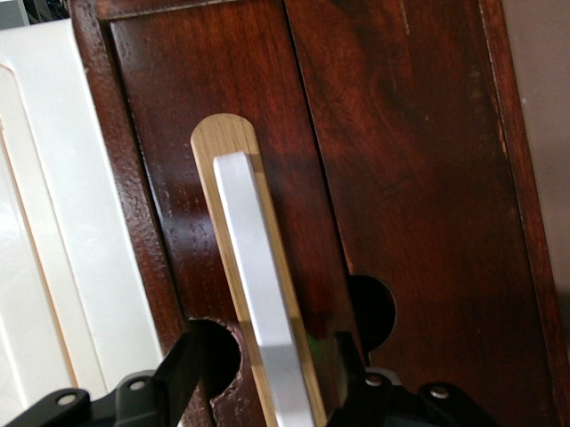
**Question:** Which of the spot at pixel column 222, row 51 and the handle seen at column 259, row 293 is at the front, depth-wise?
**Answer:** The handle seen at column 259, row 293

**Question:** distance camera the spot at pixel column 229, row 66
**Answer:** Approximately 6.2 inches

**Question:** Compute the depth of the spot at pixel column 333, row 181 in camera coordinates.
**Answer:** Approximately 6.5 inches

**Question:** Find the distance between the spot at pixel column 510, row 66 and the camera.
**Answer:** Approximately 6.7 inches

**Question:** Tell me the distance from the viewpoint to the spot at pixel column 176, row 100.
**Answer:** Approximately 6.1 inches

